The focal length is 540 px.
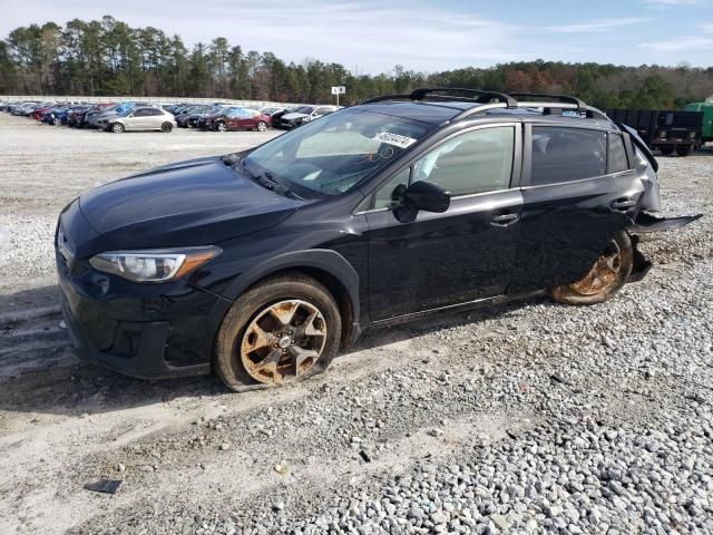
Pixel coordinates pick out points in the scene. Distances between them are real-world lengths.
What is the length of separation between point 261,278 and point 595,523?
6.90 feet

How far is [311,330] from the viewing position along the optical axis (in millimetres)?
3447

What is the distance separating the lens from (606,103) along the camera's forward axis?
4812 centimetres

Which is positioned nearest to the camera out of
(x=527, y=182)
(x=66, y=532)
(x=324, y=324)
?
(x=66, y=532)

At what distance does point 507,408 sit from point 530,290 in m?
1.35

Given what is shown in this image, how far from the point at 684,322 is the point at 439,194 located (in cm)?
285

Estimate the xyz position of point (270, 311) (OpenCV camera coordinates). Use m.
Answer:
(-0.52, 0.27, 3.29)

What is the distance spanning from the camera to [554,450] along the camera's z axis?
3008mm

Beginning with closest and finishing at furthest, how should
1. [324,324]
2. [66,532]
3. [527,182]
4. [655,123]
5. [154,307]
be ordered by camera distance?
[66,532] → [154,307] → [324,324] → [527,182] → [655,123]

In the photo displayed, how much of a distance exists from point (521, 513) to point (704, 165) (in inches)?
715

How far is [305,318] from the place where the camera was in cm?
344

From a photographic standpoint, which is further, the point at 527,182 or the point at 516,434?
the point at 527,182

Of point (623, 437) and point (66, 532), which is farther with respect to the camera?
point (623, 437)

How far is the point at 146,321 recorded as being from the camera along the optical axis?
2.95 meters

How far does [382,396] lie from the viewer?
3.48 meters

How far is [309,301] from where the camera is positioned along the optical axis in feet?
11.1

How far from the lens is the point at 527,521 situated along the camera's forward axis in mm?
2508

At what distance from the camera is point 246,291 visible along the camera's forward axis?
3172mm

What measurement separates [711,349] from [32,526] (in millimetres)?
4597

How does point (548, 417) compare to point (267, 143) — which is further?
point (267, 143)

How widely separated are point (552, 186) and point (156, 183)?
2.99 m

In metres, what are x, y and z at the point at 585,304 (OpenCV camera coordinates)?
(2.12, 0.35, 5.03)

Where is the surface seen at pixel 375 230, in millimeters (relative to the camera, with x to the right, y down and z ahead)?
(125, -239, 3492)
